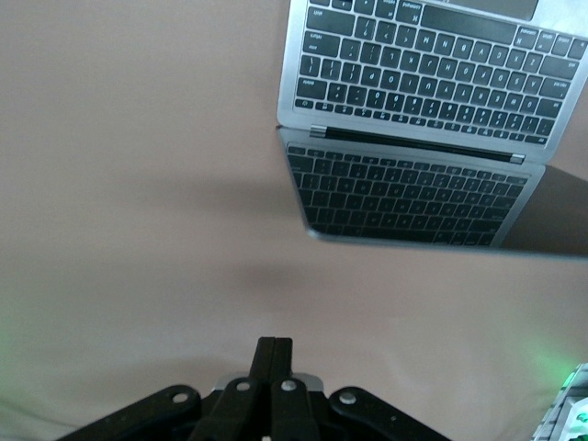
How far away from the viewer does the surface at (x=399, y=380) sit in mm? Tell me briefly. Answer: Roughly 493 millimeters.
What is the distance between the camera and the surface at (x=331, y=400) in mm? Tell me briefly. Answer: 109 millimeters.
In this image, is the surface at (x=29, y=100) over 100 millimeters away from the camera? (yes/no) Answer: Yes
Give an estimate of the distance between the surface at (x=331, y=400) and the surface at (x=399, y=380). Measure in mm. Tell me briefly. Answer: About 437 millimeters, straight-line.
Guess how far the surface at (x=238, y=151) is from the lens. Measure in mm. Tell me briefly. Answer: Estimated at 335 millimeters.
